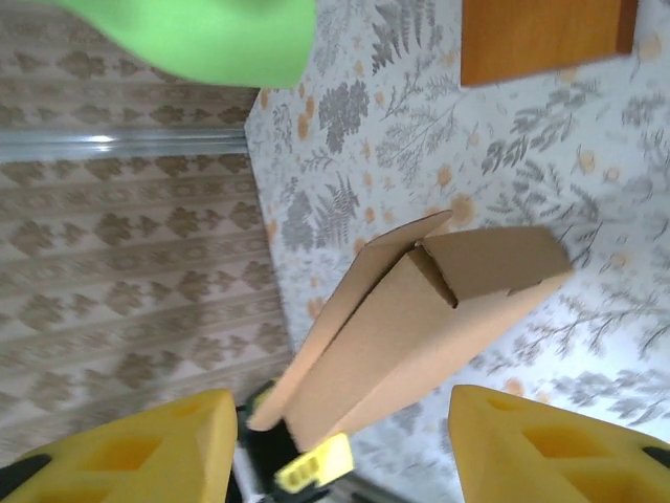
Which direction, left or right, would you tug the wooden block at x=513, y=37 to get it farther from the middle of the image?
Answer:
right
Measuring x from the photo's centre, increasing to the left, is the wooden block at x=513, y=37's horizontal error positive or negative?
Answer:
negative
